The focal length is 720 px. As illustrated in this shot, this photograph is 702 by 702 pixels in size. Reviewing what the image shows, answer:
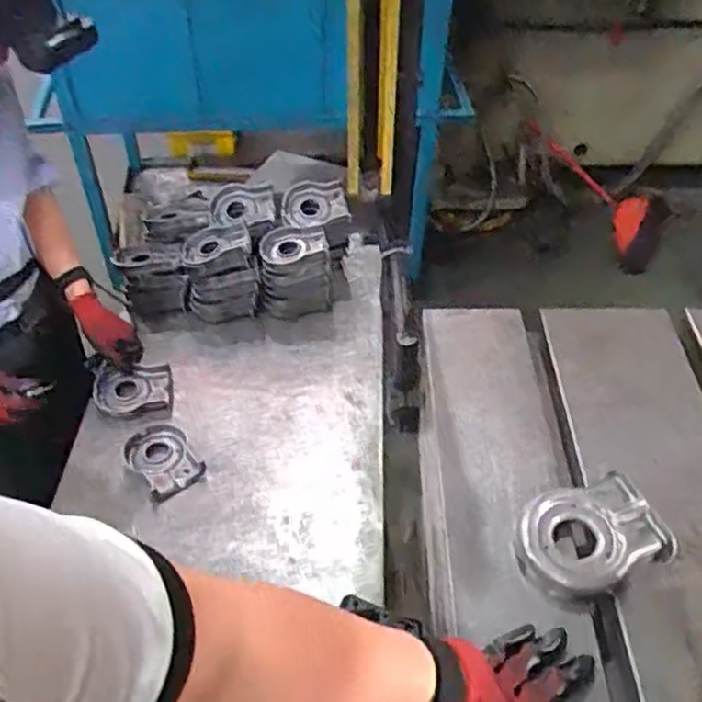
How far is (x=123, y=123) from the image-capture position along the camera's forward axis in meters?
2.287

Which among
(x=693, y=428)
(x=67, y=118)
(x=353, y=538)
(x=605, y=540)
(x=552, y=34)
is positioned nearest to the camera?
(x=605, y=540)

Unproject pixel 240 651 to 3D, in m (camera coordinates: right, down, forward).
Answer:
(-0.056, 0.151, 0.364)

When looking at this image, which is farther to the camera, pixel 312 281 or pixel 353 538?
pixel 312 281

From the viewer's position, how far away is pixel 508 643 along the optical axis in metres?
0.583

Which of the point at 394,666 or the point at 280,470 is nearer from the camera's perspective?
the point at 394,666

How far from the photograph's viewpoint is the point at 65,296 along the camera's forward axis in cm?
121.0

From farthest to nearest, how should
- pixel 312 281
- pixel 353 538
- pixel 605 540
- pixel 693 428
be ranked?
pixel 312 281 > pixel 353 538 > pixel 693 428 > pixel 605 540

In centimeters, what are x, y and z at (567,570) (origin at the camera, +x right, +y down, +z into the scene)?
(18.8, 19.0, 62.8)

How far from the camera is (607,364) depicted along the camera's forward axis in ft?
2.681

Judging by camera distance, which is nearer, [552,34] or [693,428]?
[693,428]

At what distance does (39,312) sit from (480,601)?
2.905ft

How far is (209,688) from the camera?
0.351 metres

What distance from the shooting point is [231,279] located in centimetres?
133.3

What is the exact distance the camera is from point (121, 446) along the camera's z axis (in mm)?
1151

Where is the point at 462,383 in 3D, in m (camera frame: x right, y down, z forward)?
(0.123, 0.036, 0.801)

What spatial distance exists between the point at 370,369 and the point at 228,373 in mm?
256

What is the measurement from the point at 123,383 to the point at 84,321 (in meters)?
0.125

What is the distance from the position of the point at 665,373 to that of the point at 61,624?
2.295 feet

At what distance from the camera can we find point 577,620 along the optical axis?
2.011 ft

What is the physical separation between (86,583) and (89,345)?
0.998m

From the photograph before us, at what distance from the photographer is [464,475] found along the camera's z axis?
74.0cm

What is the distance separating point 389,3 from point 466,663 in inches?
23.52
